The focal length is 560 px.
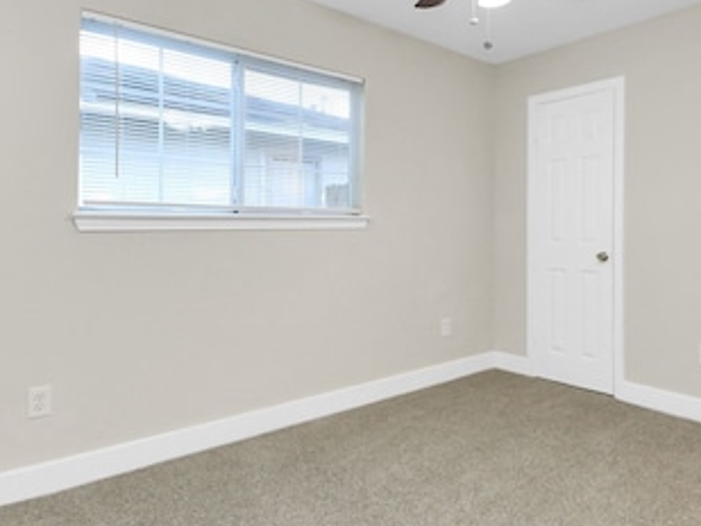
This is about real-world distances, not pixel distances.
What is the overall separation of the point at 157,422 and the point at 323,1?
91.8 inches

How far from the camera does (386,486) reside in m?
2.43

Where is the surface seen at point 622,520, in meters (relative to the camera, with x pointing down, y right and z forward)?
(0.96, 1.03, 2.02)

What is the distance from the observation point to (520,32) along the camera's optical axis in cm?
335

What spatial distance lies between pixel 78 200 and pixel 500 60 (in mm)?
2887

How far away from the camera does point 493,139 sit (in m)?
4.08

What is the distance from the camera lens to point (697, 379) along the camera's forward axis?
2941mm

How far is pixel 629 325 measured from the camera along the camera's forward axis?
327cm

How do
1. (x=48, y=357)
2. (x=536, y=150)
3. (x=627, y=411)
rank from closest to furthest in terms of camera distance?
(x=48, y=357) < (x=627, y=411) < (x=536, y=150)

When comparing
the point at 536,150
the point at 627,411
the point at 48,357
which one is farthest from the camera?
the point at 536,150

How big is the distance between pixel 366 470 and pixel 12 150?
1962 mm

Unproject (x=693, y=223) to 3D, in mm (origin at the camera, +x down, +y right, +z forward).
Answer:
(-226, 1969, 2909)

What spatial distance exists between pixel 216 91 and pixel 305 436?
182 cm

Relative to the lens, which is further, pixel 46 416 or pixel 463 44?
pixel 463 44

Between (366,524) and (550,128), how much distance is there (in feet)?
9.12

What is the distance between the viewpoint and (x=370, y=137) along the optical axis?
3.44 metres

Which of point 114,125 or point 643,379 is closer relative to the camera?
point 114,125

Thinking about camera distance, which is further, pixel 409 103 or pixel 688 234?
pixel 409 103

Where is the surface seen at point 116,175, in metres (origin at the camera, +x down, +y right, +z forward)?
(-0.40, -1.00, 2.69)

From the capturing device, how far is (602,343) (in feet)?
11.3

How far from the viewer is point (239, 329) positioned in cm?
304

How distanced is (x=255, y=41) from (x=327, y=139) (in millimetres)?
666

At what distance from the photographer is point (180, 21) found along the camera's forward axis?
9.05ft
